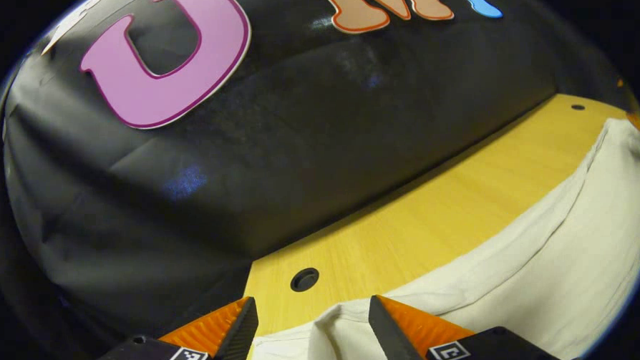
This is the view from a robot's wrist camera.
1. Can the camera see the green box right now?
No
